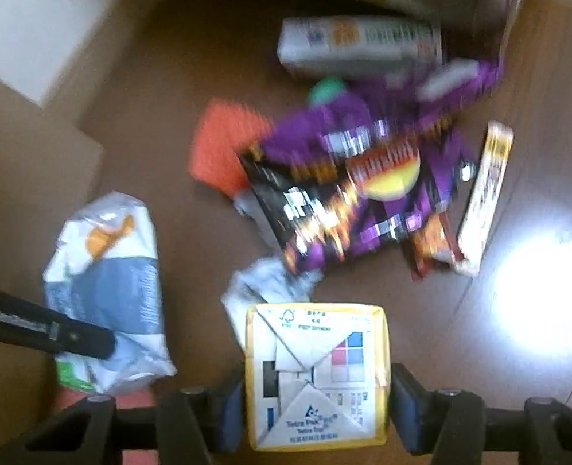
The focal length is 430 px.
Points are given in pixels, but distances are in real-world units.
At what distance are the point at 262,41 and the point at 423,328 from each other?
374mm

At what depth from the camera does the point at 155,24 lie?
54.8cm

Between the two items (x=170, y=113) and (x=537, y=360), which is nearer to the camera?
(x=537, y=360)

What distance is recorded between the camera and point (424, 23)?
0.376 metres

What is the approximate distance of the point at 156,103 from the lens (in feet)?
1.680

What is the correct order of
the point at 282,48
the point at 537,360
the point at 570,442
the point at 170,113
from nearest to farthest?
the point at 570,442 → the point at 537,360 → the point at 282,48 → the point at 170,113

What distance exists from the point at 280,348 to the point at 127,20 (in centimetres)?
59.2

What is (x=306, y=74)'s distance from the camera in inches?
17.06

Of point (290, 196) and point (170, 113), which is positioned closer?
point (290, 196)

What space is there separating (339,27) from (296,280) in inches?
10.25

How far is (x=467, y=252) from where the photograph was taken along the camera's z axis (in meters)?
0.359

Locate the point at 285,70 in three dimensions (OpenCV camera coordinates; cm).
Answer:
(-0.3, -18.5, 46.3)

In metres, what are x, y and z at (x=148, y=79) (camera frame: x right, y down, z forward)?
(-0.184, -0.205, 0.526)

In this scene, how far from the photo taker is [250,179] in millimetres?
354

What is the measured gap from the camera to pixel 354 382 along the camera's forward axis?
0.115m

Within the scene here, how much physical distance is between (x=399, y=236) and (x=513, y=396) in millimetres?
185

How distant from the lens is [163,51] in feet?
1.739

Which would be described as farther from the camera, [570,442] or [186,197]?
[186,197]

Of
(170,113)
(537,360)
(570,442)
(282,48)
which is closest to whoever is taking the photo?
(570,442)

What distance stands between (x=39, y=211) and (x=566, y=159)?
57.1 cm

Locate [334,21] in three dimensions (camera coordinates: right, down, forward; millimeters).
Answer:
(46, -223, 409)

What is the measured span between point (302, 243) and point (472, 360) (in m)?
0.188

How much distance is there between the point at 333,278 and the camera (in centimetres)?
39.9
